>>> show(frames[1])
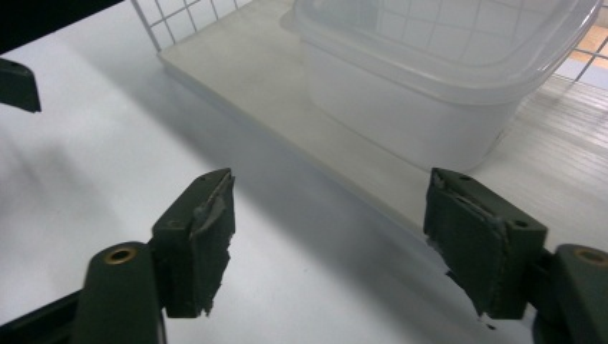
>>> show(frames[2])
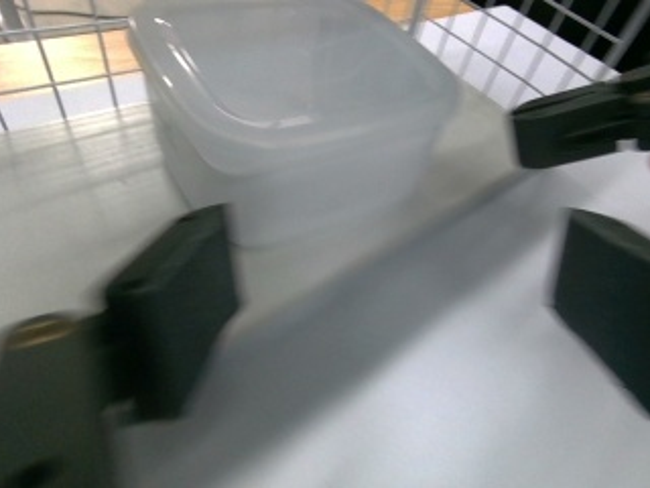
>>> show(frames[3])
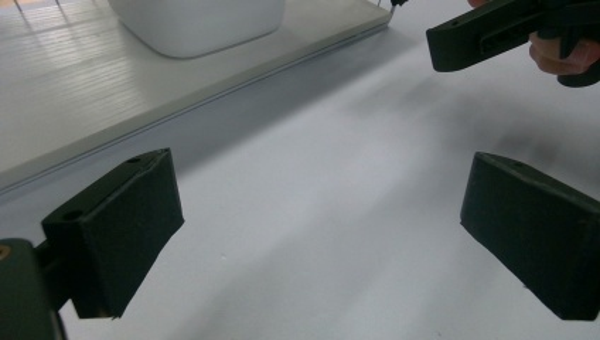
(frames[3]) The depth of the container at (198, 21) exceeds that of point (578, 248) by 132 millimeters.
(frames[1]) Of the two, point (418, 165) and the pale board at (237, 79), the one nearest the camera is point (418, 165).
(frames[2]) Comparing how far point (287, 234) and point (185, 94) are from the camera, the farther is point (287, 234).
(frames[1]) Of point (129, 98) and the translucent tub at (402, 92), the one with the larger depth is point (129, 98).
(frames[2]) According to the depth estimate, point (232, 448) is 160 millimeters from the camera.
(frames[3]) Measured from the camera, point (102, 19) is 239 millimeters away.
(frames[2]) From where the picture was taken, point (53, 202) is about 200 millimeters away.
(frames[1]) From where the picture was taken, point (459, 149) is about 143 millimeters away.
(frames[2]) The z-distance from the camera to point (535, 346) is 205 millimeters.
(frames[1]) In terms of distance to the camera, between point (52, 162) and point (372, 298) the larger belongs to point (52, 162).
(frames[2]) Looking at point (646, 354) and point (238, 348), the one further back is point (238, 348).
